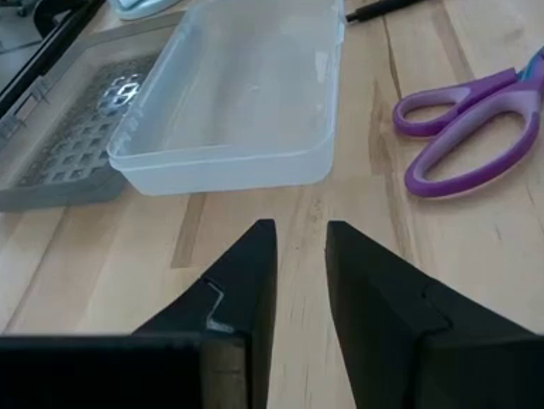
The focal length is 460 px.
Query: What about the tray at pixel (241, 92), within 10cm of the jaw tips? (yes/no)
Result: no
